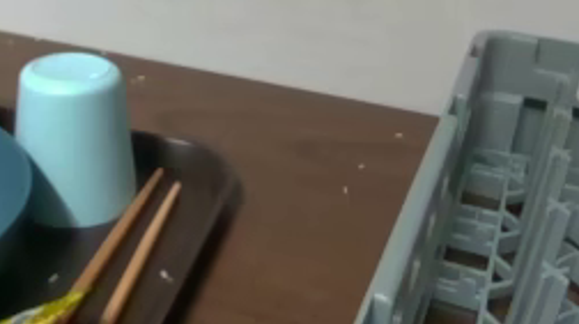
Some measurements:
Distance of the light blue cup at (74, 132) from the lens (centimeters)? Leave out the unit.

40.7

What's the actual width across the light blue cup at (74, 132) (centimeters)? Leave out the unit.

6.1

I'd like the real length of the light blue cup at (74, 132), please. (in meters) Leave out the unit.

0.100

